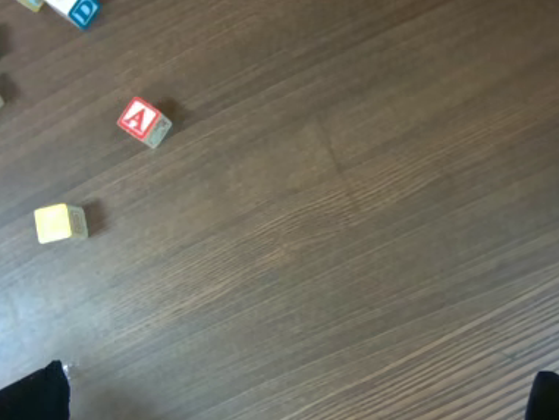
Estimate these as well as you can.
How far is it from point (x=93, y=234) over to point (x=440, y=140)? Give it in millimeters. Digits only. 328
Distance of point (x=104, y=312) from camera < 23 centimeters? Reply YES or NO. NO.
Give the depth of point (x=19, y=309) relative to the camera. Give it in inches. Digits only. 17.5
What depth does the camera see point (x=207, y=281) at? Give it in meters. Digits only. 0.427
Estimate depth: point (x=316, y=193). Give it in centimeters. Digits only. 42.6
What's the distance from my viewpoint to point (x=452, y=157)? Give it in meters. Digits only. 0.415
